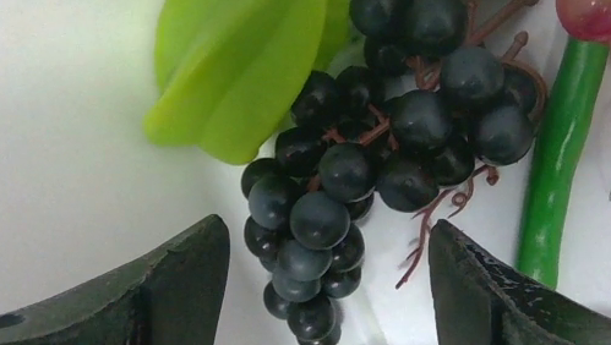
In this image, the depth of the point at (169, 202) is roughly 20.2 centimeters.
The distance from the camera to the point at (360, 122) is 17.9 centimeters.
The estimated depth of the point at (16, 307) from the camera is 15.3 centimeters.
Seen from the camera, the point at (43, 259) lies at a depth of 16.3 centimeters.
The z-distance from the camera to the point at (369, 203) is 17.3 centimeters.
